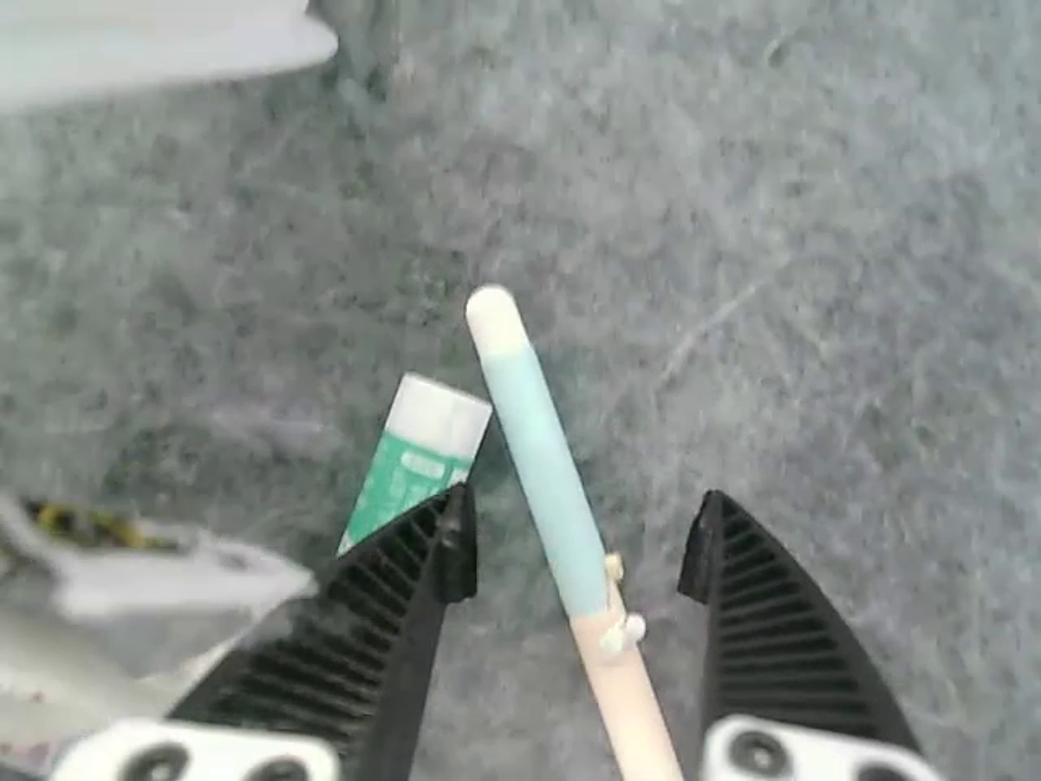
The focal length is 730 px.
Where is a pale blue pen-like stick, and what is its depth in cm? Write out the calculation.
Location: (605, 630)
Endpoints: (544, 547), (596, 529)
Size in the image = √((596 − 544)² + (547 − 529)²) = 55 px
Actual size ≈ 1.2 cm
Depth = focal length × actual size / size in the image = 730 × 1.2 / 55 = 15.9 cm
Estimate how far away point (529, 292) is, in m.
0.17
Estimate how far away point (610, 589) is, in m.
0.16
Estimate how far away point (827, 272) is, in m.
0.18
